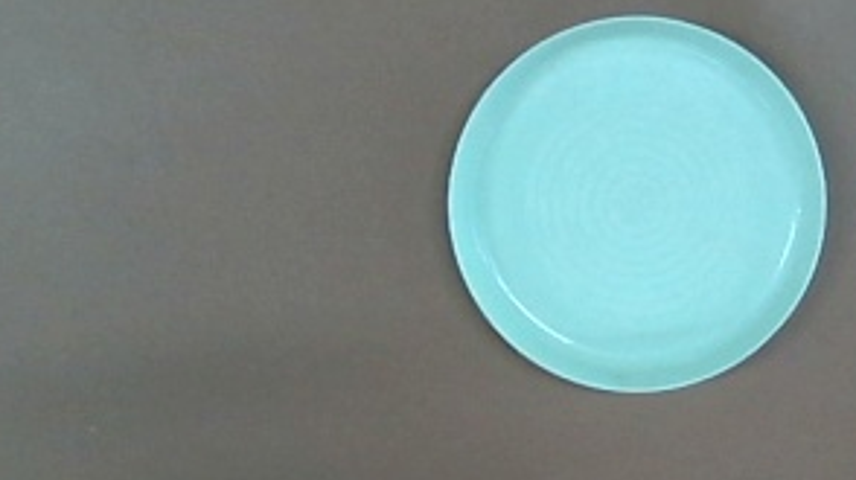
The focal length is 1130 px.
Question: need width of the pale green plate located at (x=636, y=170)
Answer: approx. 18.6 cm

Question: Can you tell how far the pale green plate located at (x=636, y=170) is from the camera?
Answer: approx. 56.3 cm

